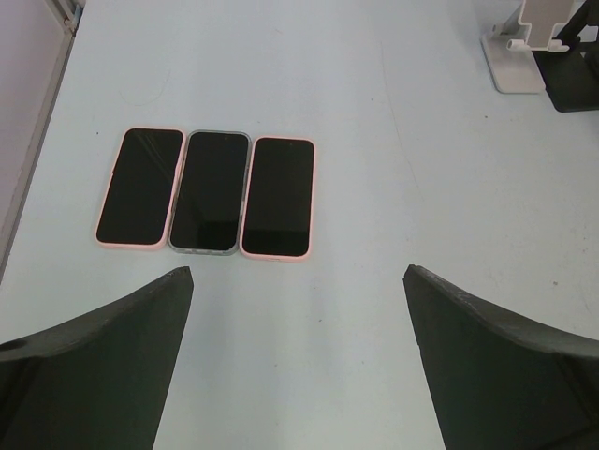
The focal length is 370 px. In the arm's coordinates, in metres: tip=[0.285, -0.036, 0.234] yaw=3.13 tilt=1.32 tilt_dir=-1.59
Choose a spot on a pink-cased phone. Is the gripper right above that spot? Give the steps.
Pink-cased phone: at (244, 252)
Where the gripper would land: (293, 343)
Gap right in the image ≈ -0.051 m
Gap up in the image ≈ 0.088 m
Image right, in the arm's axes = (cos(yaw), sin(yaw)) = (cos(3.13), sin(3.13)) = (-1.000, 0.012)
Image up, in the arm's axes = (-sin(yaw), cos(yaw)) = (-0.012, -1.000)
Move = gap right * image right + gap up * image up = -0.051 * (-1.000, 0.012) + 0.088 * (-0.012, -1.000) = (0.050, -0.089) m
New position = tip + move = (0.285, -0.036) + (0.050, -0.089) = (0.335, -0.125) m
Length of the move = sqrt(0.050^2 + (-0.089)^2) = 0.102 m
Lined up (within 0.02 m)? 0.102 >= 0.02, so no
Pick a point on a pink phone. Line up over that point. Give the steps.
Pink phone: at (134, 220)
Where the gripper would land: (293, 343)
Gap right in the image ≈ -0.169 m
Gap up in the image ≈ 0.121 m
Image right, in the arm's axes = (cos(yaw), sin(yaw)) = (cos(3.13), sin(3.13)) = (-1.000, 0.012)
Image up, in the arm's axes = (-sin(yaw), cos(yaw)) = (-0.012, -1.000)
Move = gap right * image right + gap up * image up = -0.169 * (-1.000, 0.012) + 0.121 * (-0.012, -1.000) = (0.168, -0.123) m
New position = tip + move = (0.285, -0.036) + (0.168, -0.123) = (0.453, -0.159) m
Length of the move = sqrt(0.168^2 + (-0.123)^2) = 0.208 m
Already lined up (within 0.02 m)? 0.208 >= 0.02, so no
